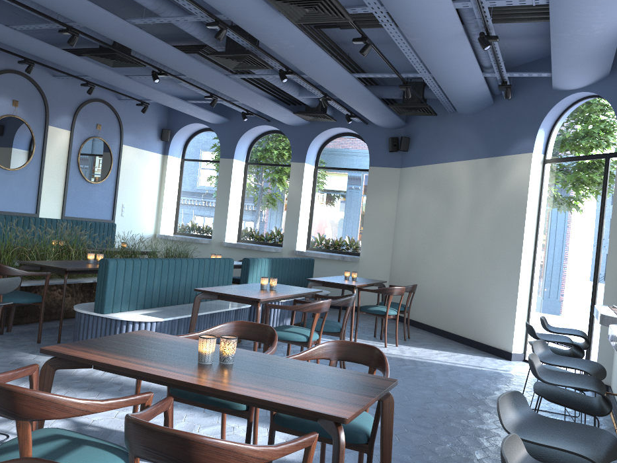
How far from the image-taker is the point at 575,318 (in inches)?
269

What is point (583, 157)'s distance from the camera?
6.91m

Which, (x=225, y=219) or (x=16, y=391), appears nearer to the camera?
(x=16, y=391)

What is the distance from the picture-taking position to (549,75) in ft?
22.3

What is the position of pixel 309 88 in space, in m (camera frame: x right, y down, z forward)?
(0.01, -2.13, 8.77)

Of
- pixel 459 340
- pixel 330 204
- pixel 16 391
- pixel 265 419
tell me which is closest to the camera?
pixel 16 391

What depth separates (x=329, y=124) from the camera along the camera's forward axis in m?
11.1

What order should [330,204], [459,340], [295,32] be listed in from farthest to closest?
[330,204]
[459,340]
[295,32]

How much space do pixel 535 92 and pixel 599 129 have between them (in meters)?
1.07

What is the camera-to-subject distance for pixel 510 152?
7.85 meters

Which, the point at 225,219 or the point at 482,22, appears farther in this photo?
the point at 225,219

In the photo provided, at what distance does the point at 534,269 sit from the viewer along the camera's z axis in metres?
7.50

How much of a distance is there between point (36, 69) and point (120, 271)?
5624 mm

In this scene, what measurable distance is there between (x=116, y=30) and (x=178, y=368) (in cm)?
522

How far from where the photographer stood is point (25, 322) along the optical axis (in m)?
6.74

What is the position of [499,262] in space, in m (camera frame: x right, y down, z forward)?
(2.57, 0.41, 7.84)

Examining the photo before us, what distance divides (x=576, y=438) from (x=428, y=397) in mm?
3276

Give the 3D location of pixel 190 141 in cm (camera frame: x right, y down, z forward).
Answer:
(-260, -198, 1293)

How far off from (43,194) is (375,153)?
18.9 feet

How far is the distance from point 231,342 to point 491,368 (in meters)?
5.06

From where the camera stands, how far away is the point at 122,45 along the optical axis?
8041 millimetres

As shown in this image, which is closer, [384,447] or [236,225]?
[384,447]

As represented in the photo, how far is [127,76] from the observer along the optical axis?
9.15 metres
